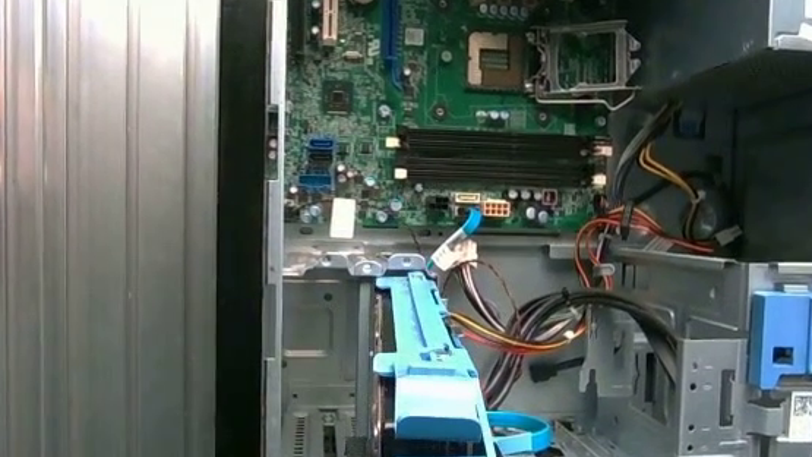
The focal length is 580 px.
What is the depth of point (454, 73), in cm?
40.4
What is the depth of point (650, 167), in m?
0.386
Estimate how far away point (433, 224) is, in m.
0.407
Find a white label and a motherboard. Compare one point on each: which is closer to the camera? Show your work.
White label: at (801, 432), depth ≈ 28.3 cm
Motherboard: at (463, 53), depth ≈ 40.4 cm
Depths: 28.3 < 40.4
Answer: white label
